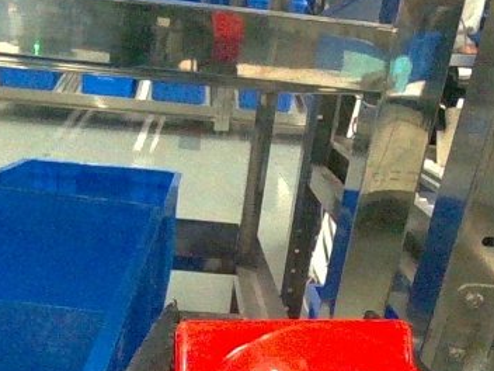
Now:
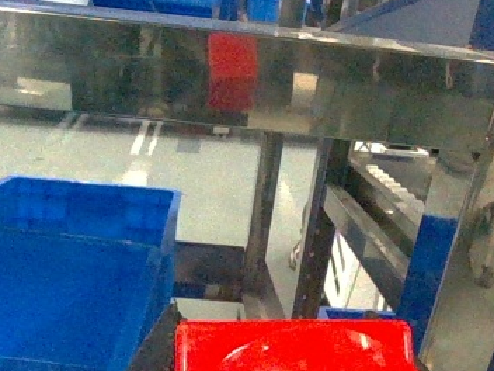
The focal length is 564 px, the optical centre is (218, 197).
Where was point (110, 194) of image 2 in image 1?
[116, 175]
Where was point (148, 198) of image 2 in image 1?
[150, 179]
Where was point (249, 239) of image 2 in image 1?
[242, 219]
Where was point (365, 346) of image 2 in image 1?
on the gripper
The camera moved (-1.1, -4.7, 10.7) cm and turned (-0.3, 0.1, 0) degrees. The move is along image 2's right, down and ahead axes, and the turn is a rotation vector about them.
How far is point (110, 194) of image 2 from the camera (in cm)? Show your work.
Match in image 1: (116, 175)
Lens distortion: small
Without the rotation = (116, 175) rotated by (0.3, -0.1, 0) degrees = (115, 172)
Disparity in y = 172 - 194 = -22 px
Pixels from centre = 172 - 197 = -25 px
Depth = (focal length · move down - pixels from centre · move ahead) / disparity = (564 · (-4.7) - (-25) · 10.7) / (-22) = (-2650.8 - (-267.5)) / (-22) = -2383.3 / (-22) = 108.3 cm
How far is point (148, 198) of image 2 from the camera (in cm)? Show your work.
Match in image 1: (150, 179)
Lens distortion: small
Without the rotation = (150, 179) rotated by (0.3, -0.1, 0) degrees = (149, 176)
Disparity in y = 176 - 198 = -22 px
Pixels from centre = 176 - 197 = -21 px
Depth = (focal length · move down - pixels from centre · move ahead) / disparity = (564 · (-4.7) - (-21) · 10.7) / (-22) = (-2650.8 - (-224.7)) / (-22) = -2426.1 / (-22) = 110.3 cm
